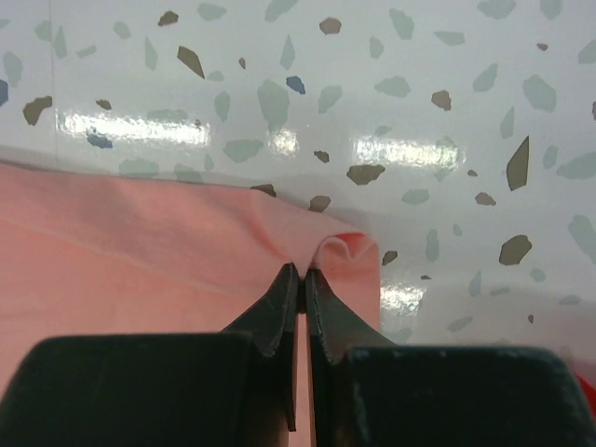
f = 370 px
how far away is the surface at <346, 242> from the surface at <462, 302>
7.5 centimetres.
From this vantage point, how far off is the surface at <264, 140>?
18.9 centimetres.
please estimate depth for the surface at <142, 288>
21.4 centimetres.
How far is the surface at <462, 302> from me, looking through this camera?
20.3 centimetres.
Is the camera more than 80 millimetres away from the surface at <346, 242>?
Yep.
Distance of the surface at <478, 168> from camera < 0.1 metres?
Nope.
